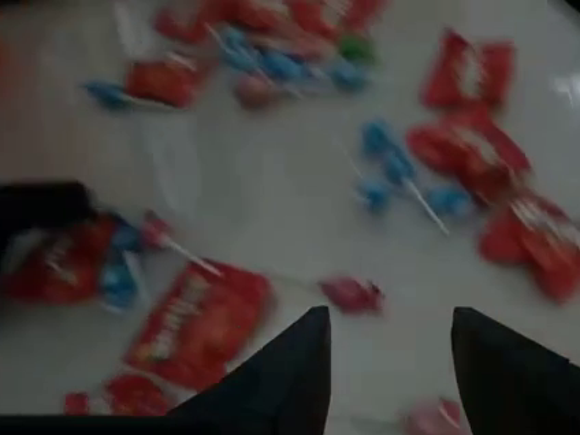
side-to-side offset of the red packet near x=205, y=319 from fingertips
[centimeters] Count left as positive.

10.5

What advance is still needed to bring the fingertips level with the red packet near x=205, y=319, in centimeters?

15.2

